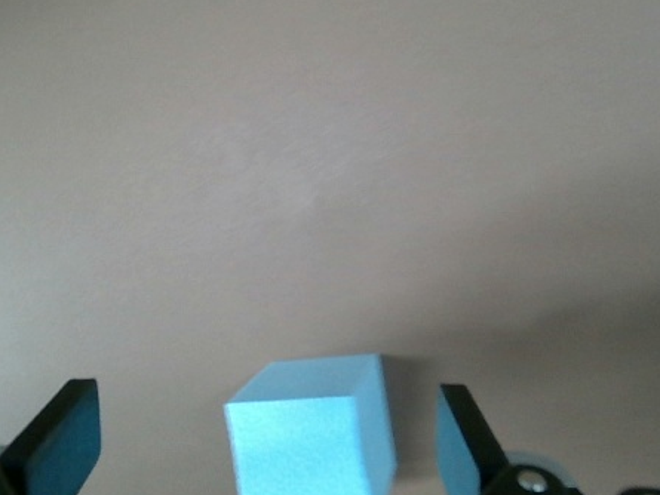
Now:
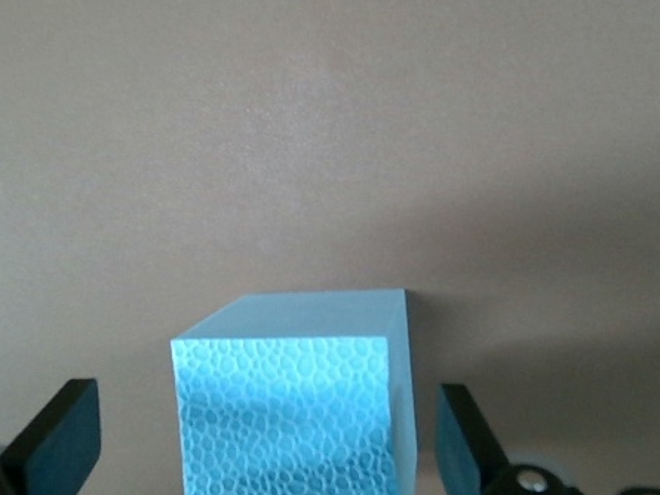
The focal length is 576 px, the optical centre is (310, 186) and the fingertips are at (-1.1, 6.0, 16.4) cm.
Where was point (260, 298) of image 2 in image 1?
[280, 365]
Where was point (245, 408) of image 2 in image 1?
[275, 444]
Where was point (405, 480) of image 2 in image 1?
out of view
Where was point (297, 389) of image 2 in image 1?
[305, 430]
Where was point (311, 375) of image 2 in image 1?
[313, 422]
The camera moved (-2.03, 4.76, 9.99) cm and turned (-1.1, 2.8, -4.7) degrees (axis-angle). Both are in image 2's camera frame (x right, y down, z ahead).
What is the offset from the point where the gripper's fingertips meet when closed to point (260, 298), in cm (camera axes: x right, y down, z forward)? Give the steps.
Same point in image 1: (280, 365)
Lens distortion: small
Corrected for the turn = (280, 365) rotated by (1.1, -2.8, 4.7) degrees = (238, 350)
Shift in y = 350 - 298 = 52 px
Pixels from centre = 350 - 186 = 164 px
Depth = (focal length * move down - pixels from centre * move ahead) / shift = (576 * 4.76 - 164 * 9.99) / 52 = (2741.76 - 1638.36) / 52 = 1103.4 / 52 = 21.2 cm
Right of the camera = (x - centre x) * depth / focal length = (260 - 310) * 21.2 / 576 = -1.8 cm
Down from the camera = (y - centre y) * depth / focal length = (298 - 186) * 21.2 / 576 = 4.1 cm
Offset = (right, down, depth) - fingertips = (-1.8, 4.1, 21.2) - (-1.1, 6.0, 16.4) = (-0.7, -1.9, 4.8) cm
If I closed now, would that point be between the fingertips? no
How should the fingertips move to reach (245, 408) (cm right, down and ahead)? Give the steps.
Same point in image 1: (275, 444)
Lens distortion: small, but there's too little parallax to triangulate reliably
Depth ≈ 15.2 cm
Right of the camera = (x - centre x) * depth / focal length = (245 - 310) * 15.2 / 576 = -1.7 cm
Down from the camera = (y - centre y) * depth / focal length = (408 - 186) * 15.2 / 576 = 5.9 cm
Offset = (right, down, depth) - fingertips = (-1.7, 5.9, 15.2) - (-1.1, 6.0, 16.4) = (-0.6, -0.1, -1.2) cm
If I closed now, would that point be between the fingertips? yes
